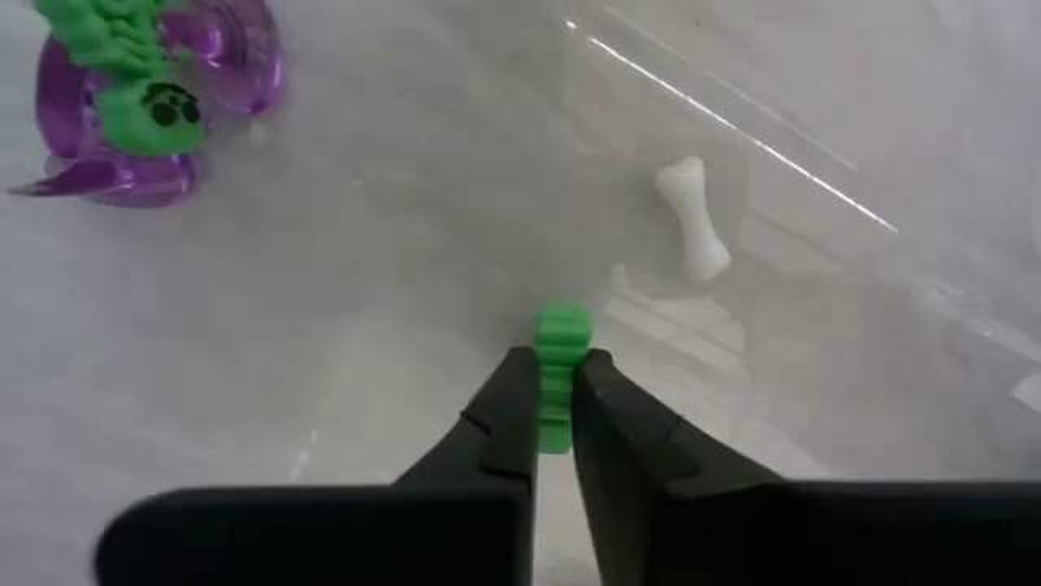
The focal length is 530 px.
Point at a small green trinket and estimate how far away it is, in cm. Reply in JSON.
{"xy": [560, 345], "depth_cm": 10.5}
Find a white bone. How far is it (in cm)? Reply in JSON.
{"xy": [692, 210], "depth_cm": 10.7}
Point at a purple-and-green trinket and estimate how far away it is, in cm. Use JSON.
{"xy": [137, 82], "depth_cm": 7.8}
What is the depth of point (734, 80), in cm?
9.8
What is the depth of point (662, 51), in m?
0.10
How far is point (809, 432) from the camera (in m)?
0.13
